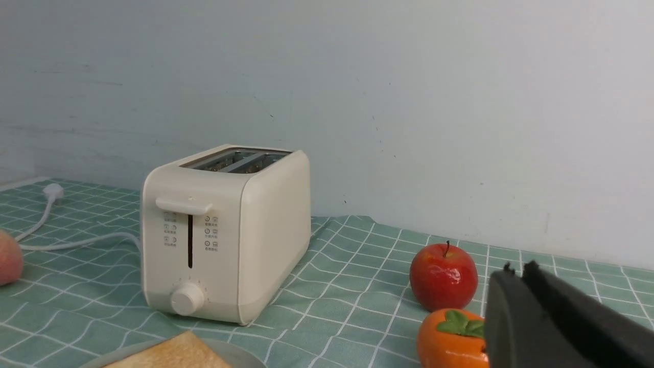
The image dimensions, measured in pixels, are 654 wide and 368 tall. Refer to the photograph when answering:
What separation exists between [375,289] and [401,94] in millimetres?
318

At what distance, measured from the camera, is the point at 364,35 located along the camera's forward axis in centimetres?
72.8

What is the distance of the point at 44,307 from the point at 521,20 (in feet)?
2.385

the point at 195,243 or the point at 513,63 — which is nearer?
the point at 195,243

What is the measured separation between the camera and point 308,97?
79.0 centimetres

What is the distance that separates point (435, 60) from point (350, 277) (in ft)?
1.148

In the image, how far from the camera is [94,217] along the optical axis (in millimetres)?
835

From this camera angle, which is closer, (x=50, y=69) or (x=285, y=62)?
(x=285, y=62)

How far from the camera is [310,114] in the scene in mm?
798

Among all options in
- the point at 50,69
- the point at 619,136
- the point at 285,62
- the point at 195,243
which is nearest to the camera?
the point at 195,243

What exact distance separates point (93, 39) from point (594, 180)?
90.9cm

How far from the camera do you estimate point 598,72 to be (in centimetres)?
64.2

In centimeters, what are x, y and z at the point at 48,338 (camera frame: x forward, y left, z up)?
(49.7, 30.8, -15.6)

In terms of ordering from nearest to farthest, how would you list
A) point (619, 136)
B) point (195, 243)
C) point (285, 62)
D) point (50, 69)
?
point (195, 243)
point (619, 136)
point (285, 62)
point (50, 69)

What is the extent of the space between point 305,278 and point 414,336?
19.1 centimetres

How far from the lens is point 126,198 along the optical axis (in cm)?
94.9

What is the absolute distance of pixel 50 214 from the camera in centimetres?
85.2

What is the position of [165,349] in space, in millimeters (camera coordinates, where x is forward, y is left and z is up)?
(417, 153, -140)

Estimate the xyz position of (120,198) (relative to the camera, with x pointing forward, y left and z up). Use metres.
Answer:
(0.948, 0.441, -0.011)

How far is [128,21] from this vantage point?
2.799 ft

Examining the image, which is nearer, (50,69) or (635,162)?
(635,162)

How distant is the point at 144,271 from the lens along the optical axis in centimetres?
49.3

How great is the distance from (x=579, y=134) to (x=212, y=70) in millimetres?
609
